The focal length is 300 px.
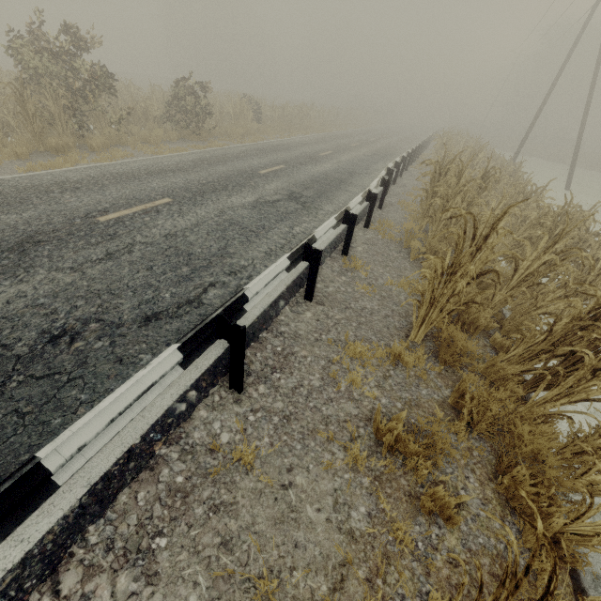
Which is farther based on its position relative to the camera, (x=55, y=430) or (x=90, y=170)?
(x=90, y=170)

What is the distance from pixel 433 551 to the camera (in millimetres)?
2320

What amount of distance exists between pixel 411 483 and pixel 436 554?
510 millimetres

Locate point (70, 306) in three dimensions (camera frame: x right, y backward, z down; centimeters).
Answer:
(-274, -359, 7)

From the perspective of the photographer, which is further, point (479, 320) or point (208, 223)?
point (208, 223)

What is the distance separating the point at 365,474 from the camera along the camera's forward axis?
2723 millimetres

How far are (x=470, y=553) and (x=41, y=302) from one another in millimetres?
4950

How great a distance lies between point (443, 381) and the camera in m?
3.81

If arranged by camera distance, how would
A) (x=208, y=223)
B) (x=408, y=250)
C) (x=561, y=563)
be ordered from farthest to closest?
(x=408, y=250)
(x=208, y=223)
(x=561, y=563)

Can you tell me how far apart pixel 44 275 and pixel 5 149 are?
25.9ft

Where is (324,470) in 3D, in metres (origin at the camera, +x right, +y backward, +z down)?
(0.22, -2.71, 1.53)

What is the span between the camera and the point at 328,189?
978 centimetres

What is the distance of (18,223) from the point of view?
4961 mm

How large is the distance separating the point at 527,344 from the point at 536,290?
2.56 m

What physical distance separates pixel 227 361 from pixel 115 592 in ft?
6.44

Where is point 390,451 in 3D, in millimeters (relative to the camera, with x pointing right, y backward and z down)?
(871, -2920, 1465)

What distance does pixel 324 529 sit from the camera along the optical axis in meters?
2.34

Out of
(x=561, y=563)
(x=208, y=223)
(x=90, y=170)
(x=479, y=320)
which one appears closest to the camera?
(x=561, y=563)

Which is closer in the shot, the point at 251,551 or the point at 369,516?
the point at 251,551

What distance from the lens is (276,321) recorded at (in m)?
4.24

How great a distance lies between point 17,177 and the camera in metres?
6.97

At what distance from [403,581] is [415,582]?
0.09m

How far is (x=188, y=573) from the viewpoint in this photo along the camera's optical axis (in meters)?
2.02
